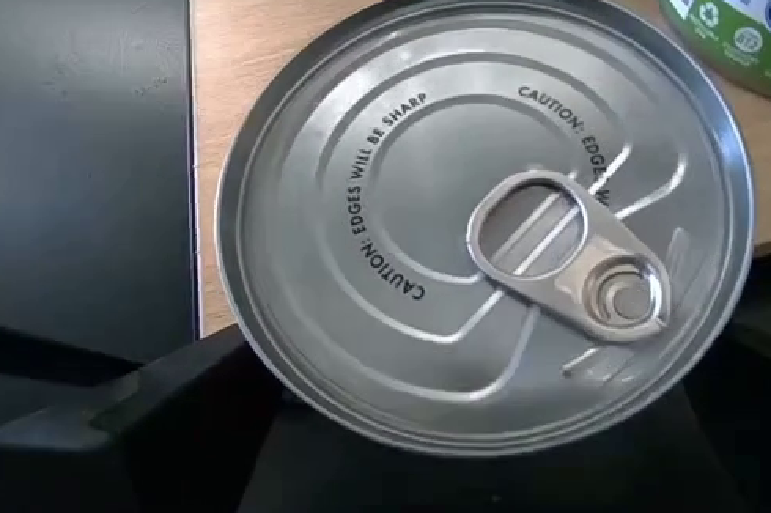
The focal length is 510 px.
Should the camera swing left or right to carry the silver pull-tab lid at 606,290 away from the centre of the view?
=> Left
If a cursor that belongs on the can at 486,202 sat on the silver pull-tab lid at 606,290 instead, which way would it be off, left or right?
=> Right
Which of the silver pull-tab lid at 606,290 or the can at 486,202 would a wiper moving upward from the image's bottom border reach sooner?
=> The silver pull-tab lid
